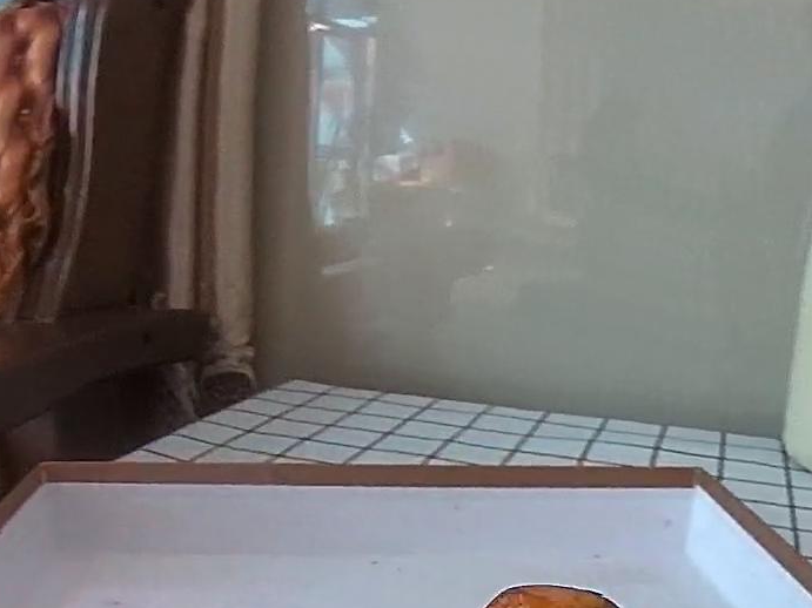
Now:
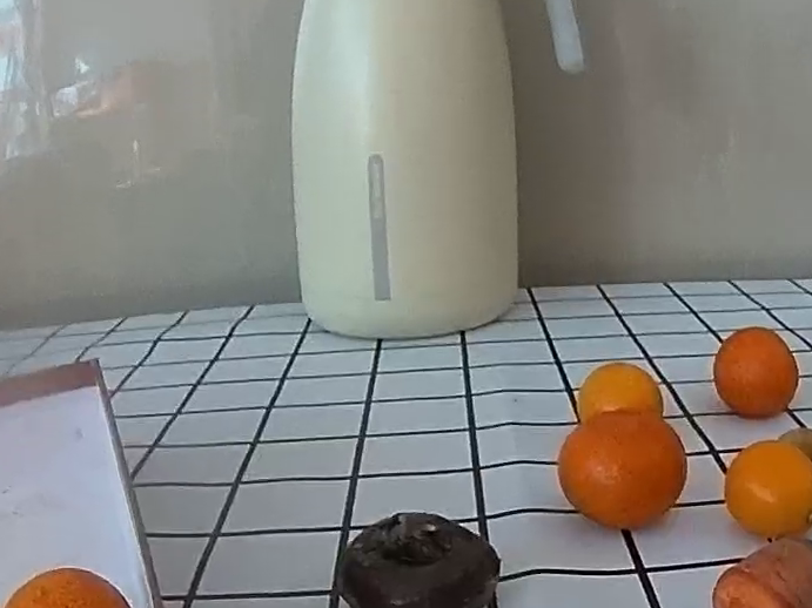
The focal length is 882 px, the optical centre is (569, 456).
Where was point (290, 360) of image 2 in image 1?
[789, 491]
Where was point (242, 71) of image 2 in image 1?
[737, 227]
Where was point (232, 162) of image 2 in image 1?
[717, 305]
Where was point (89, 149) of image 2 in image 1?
[586, 264]
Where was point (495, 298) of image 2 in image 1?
out of view
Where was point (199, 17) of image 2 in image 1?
[703, 171]
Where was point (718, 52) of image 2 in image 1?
out of view
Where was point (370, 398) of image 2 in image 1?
out of view
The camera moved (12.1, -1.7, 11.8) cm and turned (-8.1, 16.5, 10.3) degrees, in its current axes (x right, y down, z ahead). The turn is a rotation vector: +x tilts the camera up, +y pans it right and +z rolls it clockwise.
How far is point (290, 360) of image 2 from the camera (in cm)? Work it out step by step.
In image 1: (789, 491)
Lens distortion: too large to triangulate
Depth ≈ 45.0 cm
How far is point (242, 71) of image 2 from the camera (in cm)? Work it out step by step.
In image 1: (737, 227)
Lens distortion: too large to triangulate
Depth ≈ 52.5 cm
